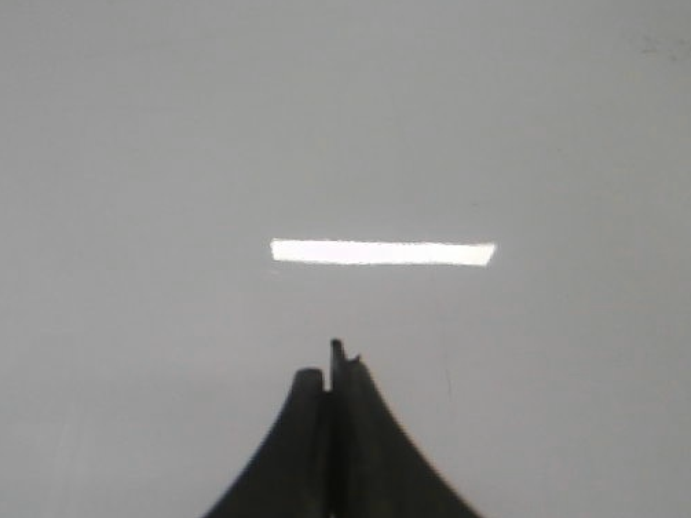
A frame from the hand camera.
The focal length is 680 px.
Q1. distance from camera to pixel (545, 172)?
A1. about 37.6 cm

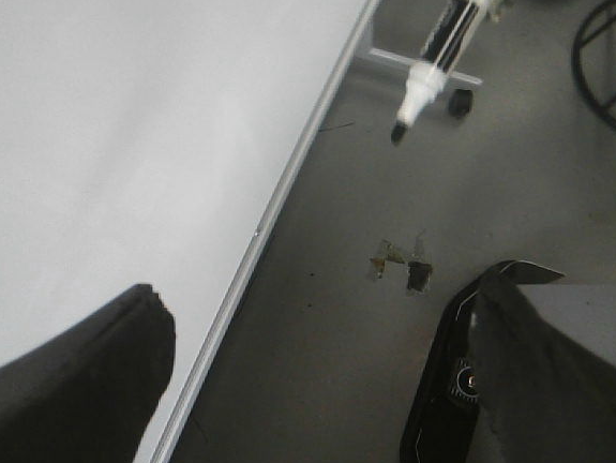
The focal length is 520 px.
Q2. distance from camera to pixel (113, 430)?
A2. about 9.4 cm

